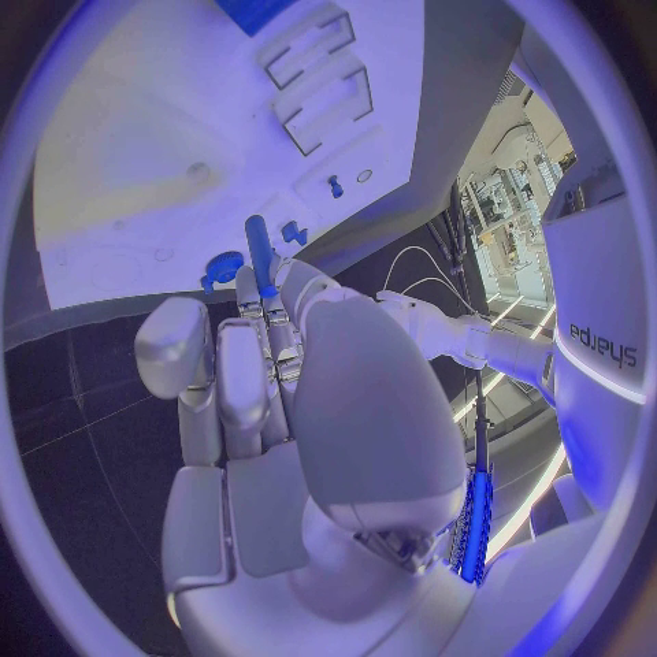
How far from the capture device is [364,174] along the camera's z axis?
0.701 ft

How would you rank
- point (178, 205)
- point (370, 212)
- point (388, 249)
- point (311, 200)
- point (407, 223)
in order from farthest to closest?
point (388, 249)
point (407, 223)
point (370, 212)
point (311, 200)
point (178, 205)

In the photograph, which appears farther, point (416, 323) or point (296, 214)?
point (416, 323)

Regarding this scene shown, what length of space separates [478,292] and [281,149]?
4.919 ft

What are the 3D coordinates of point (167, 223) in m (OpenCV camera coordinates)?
(-0.153, -0.082, 0.134)

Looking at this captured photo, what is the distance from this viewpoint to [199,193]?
0.430 feet

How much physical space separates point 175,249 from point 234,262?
93mm

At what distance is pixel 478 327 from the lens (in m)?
0.38

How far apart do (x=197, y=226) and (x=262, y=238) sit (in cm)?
10.4

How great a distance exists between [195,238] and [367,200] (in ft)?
0.89

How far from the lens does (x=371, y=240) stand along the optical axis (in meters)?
0.53

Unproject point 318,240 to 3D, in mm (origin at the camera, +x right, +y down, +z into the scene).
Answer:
(-8, -143, 362)

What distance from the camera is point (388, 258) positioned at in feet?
2.19

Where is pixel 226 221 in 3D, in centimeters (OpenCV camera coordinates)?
(-11.1, -10.0, 18.5)

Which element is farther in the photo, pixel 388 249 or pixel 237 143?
pixel 388 249

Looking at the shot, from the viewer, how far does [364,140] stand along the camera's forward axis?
15.9 centimetres

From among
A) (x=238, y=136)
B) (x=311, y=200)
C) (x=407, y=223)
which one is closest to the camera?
(x=238, y=136)

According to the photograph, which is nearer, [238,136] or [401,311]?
[238,136]

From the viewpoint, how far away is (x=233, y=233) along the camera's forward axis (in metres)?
0.21

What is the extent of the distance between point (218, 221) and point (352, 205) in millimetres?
213

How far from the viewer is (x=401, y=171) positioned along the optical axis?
0.788 feet

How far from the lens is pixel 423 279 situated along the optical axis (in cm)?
66.1

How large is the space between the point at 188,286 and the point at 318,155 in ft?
0.85
